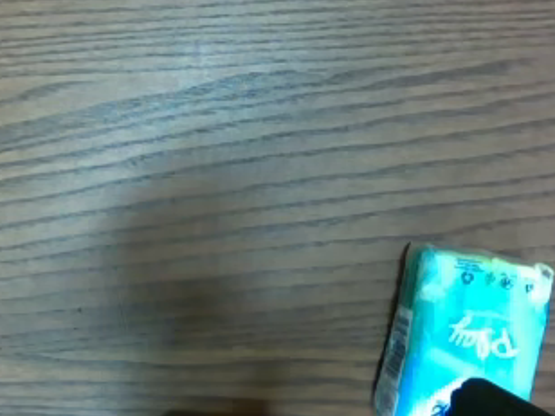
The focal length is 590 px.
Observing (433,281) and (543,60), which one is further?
(543,60)

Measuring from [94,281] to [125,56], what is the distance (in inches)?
3.89

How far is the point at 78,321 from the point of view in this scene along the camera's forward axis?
0.25 meters

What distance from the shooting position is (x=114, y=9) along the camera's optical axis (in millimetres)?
241

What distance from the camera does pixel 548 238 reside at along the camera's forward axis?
0.897ft

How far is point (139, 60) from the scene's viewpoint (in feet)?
0.80

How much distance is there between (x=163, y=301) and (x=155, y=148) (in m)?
0.07

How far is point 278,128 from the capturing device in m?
0.25

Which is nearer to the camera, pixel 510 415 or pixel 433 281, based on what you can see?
pixel 510 415

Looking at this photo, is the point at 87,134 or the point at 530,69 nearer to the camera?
the point at 87,134

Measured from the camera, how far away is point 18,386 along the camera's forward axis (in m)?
0.24

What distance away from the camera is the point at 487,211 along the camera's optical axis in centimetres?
26.9

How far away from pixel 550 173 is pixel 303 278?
0.372ft

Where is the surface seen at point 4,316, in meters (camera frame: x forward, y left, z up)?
(0.242, 0.120, -0.048)

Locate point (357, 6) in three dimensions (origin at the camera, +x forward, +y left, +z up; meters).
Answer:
(0.255, -0.033, 0.086)

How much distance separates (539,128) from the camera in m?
0.27

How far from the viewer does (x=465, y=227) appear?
0.27 metres

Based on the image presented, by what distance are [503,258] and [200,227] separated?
120 millimetres

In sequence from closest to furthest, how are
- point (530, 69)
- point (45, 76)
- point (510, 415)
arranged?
point (510, 415)
point (45, 76)
point (530, 69)

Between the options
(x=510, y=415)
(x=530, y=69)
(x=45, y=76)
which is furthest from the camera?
(x=530, y=69)

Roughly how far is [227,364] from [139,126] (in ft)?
0.36

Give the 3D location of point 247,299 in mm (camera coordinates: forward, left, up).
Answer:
(257, 14, -40)

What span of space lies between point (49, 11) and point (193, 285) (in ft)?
0.44
